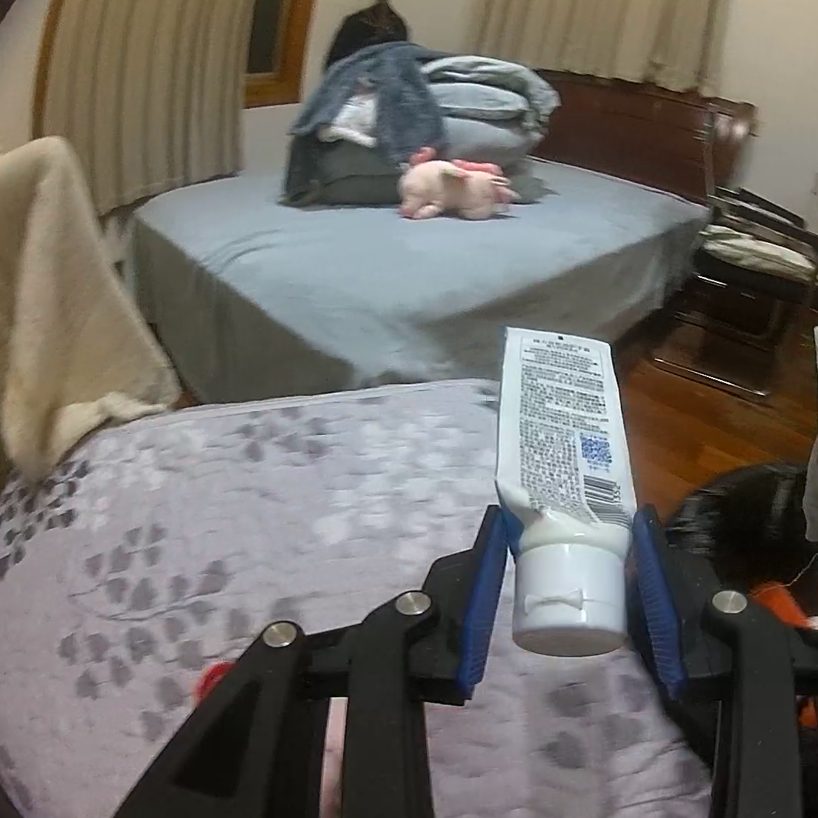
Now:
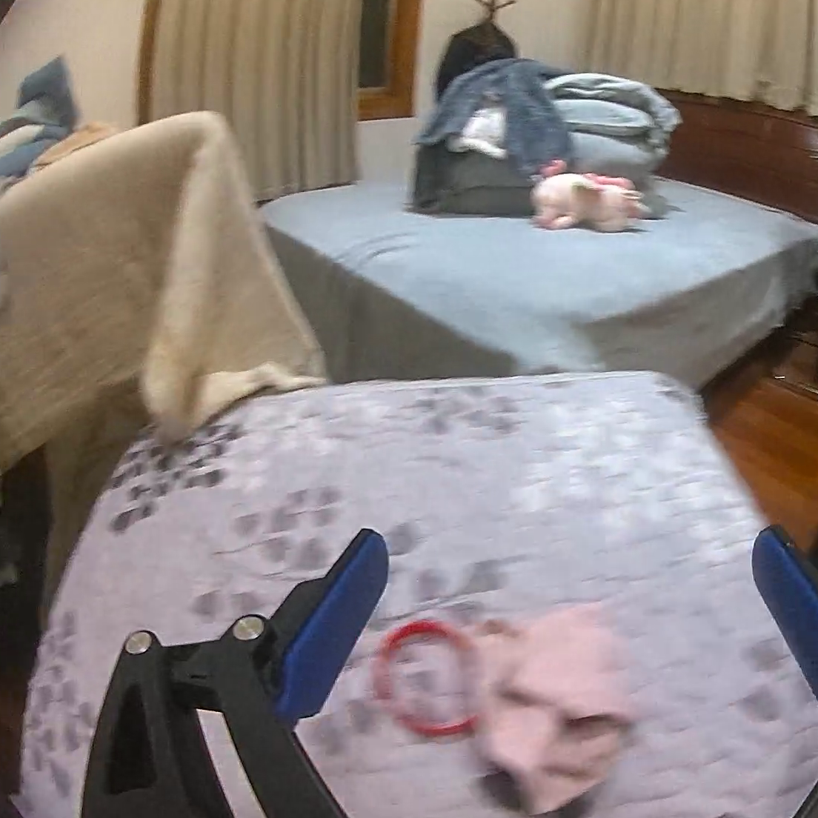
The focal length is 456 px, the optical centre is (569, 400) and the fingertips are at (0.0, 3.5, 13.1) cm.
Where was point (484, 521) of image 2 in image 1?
[289, 555]
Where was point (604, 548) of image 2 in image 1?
[399, 582]
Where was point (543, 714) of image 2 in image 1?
[327, 758]
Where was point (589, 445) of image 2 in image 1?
[397, 468]
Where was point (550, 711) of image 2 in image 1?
[333, 756]
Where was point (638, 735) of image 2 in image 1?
[432, 779]
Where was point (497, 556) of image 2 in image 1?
[297, 593]
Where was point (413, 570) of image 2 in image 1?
[224, 608]
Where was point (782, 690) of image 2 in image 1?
[586, 737]
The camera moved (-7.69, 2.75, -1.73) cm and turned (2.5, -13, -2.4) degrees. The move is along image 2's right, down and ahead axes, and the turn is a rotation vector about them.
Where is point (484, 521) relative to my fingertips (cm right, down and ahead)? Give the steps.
In image 1: (289, 555)
Lens distortion: too large to triangulate
Estimated depth ~ 30.6 cm
Right of the camera ~ -5.9 cm
Down from the camera ~ 8.4 cm
Offset = (right, down, depth) - fingertips = (-5.9, 8.4, 30.6) - (0.0, 3.5, 13.1) = (-5.9, 4.9, 17.5) cm
If I closed now, would that point be between the fingertips? no
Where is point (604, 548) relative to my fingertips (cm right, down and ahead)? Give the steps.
In image 1: (399, 582)
Lens distortion: too large to triangulate
Estimated depth ~ 29.4 cm
Right of the camera ~ 2.3 cm
Down from the camera ~ 10.0 cm
Offset = (right, down, depth) - fingertips = (2.3, 10.0, 29.4) - (0.0, 3.5, 13.1) = (2.3, 6.5, 16.3) cm
If I closed now, would that point be between the fingertips? no
